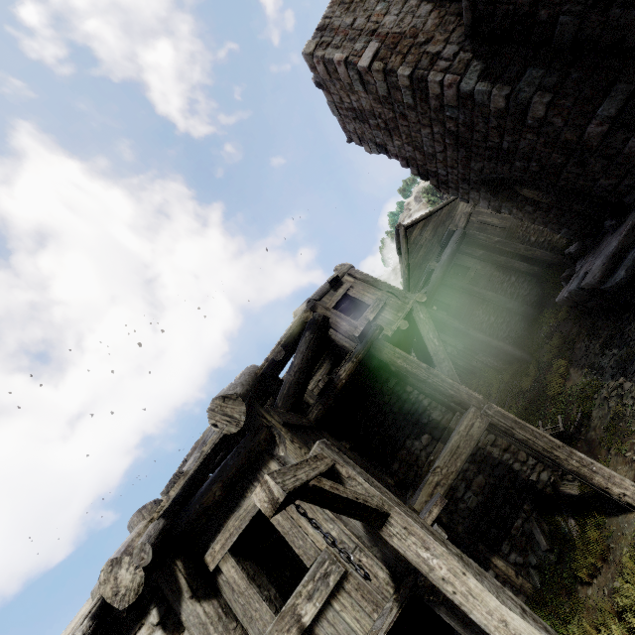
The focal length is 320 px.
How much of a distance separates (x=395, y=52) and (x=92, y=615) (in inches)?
499

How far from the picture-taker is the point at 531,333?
15375 millimetres

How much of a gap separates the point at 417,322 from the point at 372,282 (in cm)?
196

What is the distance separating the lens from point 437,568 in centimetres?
270

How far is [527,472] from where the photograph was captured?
750 centimetres

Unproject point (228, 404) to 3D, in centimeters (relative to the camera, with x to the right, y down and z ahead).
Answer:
(-124, 121, 444)

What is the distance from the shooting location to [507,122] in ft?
25.8

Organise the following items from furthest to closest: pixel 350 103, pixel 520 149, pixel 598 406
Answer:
1. pixel 350 103
2. pixel 520 149
3. pixel 598 406

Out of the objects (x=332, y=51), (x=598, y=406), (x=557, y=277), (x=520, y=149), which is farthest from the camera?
(x=557, y=277)

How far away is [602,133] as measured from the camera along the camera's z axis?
22.0 feet

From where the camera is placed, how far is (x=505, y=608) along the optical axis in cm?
249

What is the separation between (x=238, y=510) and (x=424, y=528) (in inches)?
110

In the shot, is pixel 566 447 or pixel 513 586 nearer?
pixel 566 447

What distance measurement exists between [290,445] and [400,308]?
651cm

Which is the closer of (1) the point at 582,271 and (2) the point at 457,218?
(1) the point at 582,271

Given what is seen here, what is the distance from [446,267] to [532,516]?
11.3 m

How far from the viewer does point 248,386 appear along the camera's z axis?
5555 mm

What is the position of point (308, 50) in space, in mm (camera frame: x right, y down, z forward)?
(-283, -8027, 9531)

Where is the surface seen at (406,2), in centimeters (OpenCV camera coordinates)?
(235, -834, 841)

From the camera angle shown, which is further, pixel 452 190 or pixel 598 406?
pixel 452 190

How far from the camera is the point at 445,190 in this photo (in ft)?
42.6

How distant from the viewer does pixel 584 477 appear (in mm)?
5457

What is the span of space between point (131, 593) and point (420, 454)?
6.64m
